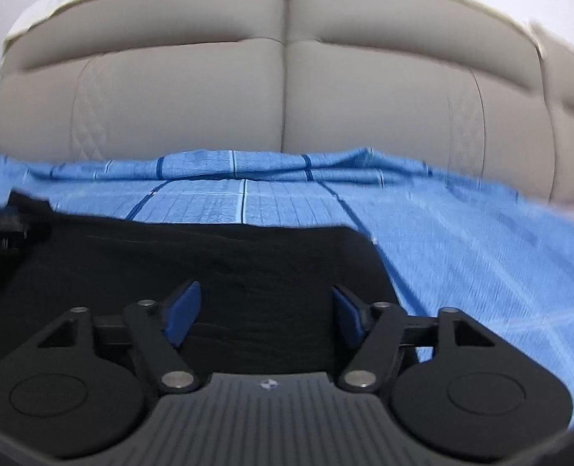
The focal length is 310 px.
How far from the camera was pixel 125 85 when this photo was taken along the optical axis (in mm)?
439

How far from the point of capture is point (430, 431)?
4.2cm

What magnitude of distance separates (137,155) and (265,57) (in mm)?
272

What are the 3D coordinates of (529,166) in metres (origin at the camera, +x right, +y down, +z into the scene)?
(0.490, -0.126, 0.475)

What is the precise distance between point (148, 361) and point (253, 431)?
0.106 feet

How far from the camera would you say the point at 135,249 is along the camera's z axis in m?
0.166

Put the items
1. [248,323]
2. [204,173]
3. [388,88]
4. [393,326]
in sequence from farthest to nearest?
[388,88] > [204,173] > [248,323] > [393,326]

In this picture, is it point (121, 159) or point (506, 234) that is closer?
point (506, 234)

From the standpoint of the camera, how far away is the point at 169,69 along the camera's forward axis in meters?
0.446

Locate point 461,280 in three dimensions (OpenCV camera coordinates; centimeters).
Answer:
(12.4, 3.5, 19.5)

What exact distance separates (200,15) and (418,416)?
0.608 meters

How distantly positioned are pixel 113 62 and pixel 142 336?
22.47 inches

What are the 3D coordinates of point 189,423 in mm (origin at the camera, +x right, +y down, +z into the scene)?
(-16, 33, 45)

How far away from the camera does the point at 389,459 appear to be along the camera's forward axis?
0.037 meters

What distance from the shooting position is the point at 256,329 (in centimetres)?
12.9

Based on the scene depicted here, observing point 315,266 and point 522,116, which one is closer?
point 315,266

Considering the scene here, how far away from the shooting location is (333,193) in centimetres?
35.9

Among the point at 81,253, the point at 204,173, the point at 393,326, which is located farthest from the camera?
the point at 204,173

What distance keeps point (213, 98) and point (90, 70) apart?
0.263m

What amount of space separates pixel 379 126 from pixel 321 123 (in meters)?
0.094

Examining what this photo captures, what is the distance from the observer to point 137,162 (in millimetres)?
428

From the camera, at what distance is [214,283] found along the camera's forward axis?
151 millimetres
